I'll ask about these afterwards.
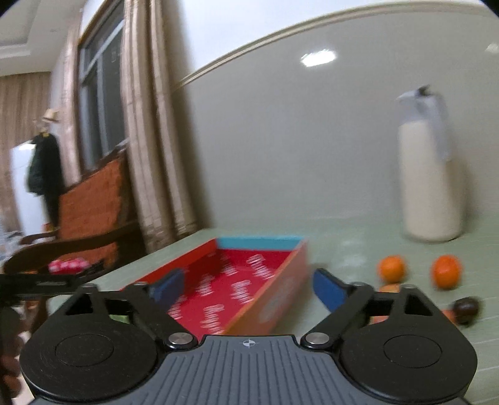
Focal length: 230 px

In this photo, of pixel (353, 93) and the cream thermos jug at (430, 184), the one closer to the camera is the cream thermos jug at (430, 184).
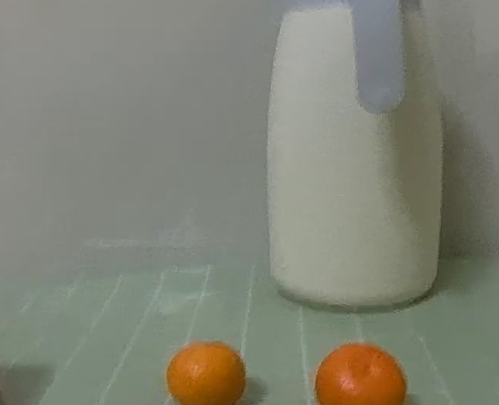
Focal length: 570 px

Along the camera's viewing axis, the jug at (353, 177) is 366 millimetres out.
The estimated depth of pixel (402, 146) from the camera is 362 millimetres.
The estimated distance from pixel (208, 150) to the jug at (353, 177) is 190 millimetres.
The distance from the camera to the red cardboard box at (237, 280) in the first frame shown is 349 millimetres.
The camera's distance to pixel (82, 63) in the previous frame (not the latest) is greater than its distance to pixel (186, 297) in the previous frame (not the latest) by 1095 millimetres.
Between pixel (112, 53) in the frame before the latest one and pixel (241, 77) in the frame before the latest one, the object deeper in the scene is pixel (112, 53) in the frame before the latest one.
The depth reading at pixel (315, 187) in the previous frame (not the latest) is 556 millimetres.
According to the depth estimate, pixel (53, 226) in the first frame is 1605 millimetres from the camera.
